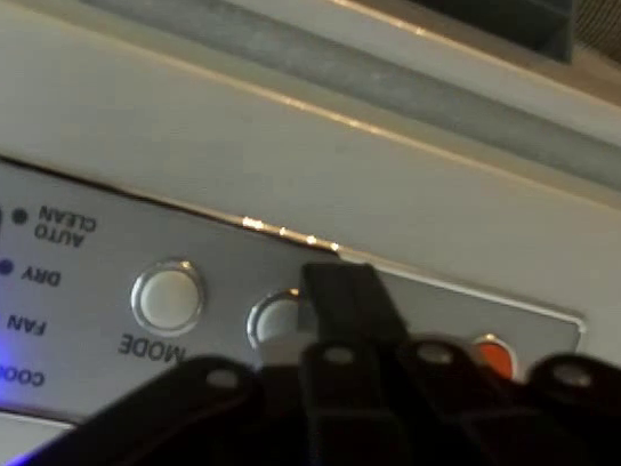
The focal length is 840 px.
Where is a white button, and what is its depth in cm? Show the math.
Location: (170, 289)
Endpoints: (134, 298), (202, 298)
Span in the image = 202 - 134 = 68 px
Physical span ≈ 1.4 cm
Distance = focal length * physical span / span in the image = 840 * 1.4 / 68 = 17.3 cm
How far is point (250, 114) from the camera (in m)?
0.165
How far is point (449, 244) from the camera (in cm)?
18.4
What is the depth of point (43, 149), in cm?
15.6
